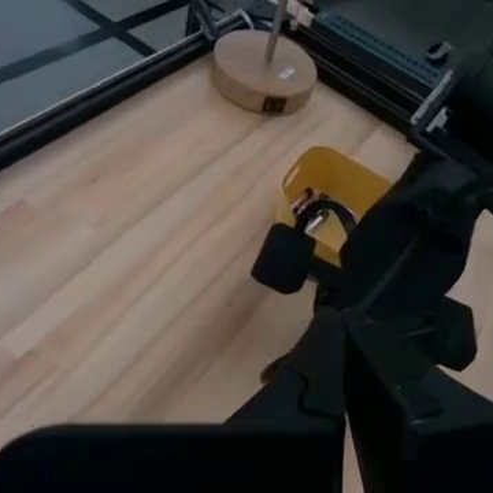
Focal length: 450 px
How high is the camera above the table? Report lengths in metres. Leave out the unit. 0.37
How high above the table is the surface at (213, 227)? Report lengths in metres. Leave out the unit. 0.00
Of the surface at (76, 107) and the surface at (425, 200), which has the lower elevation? surface at (76, 107)
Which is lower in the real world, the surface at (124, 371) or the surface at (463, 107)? surface at (124, 371)
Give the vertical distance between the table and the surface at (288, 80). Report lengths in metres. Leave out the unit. 0.03
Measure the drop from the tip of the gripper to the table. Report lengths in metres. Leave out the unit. 0.28
